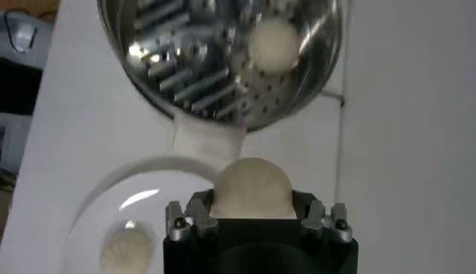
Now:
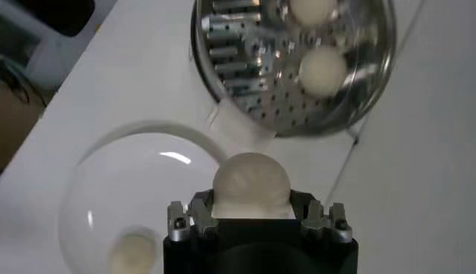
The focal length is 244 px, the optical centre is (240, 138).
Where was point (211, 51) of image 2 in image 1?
[150, 71]
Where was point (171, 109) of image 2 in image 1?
[144, 146]
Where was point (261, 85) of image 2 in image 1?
[215, 85]
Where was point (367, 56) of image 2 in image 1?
[313, 10]
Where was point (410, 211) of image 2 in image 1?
[428, 149]
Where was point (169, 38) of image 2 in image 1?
[113, 76]
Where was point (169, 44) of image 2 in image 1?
[115, 82]
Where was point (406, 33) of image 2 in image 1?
out of view
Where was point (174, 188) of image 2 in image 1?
hidden
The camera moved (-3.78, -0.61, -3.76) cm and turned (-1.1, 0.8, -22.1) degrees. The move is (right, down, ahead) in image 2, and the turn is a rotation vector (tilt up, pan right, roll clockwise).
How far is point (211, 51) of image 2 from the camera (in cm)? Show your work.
Same point in image 1: (150, 71)
Lens distortion: small
Without the rotation = (150, 71) rotated by (1.1, -0.8, 22.1) degrees = (179, 36)
Disparity in x = 179 − 211 = -32 px
Pixels from centre = 179 − 240 = -61 px
Depth = (focal length × move right − pixels from centre × move ahead) / disparity = (244 × (-3.78) − (-61) × (-3.76)) / (-32) = (-922.32 − 229.36) / (-32) = -1151.68 / (-32) = 36.0 cm
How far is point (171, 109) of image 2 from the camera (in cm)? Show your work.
Same point in image 1: (144, 146)
Lens distortion: small
Without the rotation = (144, 146) rotated by (1.1, -0.8, 22.1) degrees = (145, 104)
Disparity in x = 145 − 171 = -26 px
Pixels from centre = 145 − 240 = -95 px
Depth = (focal length × move right − pixels from centre × move ahead) / disparity = (244 × (-3.78) − (-95) × (-3.76)) / (-26) = (-922.32 − 357.2) / (-26) = -1279.52 / (-26) = 49.2 cm
